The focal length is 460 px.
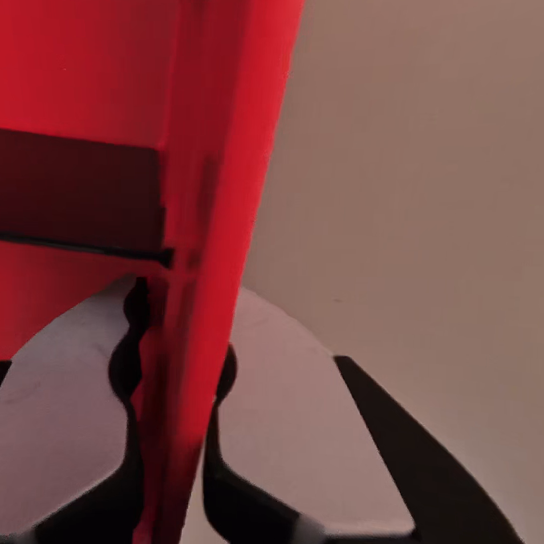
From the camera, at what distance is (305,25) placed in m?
0.143

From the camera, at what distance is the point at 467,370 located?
0.213 metres

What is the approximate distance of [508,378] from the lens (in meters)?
0.218

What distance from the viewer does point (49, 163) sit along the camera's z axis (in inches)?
4.78

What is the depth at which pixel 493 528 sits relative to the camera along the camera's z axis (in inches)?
2.73

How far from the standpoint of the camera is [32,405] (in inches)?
2.96

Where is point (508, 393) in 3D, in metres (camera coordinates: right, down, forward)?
(0.098, 0.055, 0.222)

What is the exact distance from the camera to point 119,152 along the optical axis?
140mm

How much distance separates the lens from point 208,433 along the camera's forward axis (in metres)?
0.077

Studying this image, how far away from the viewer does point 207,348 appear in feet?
0.245

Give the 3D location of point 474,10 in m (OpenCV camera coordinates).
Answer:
(0.052, -0.072, 0.150)

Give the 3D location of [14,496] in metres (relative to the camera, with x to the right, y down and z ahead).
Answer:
(-0.038, 0.033, 0.059)
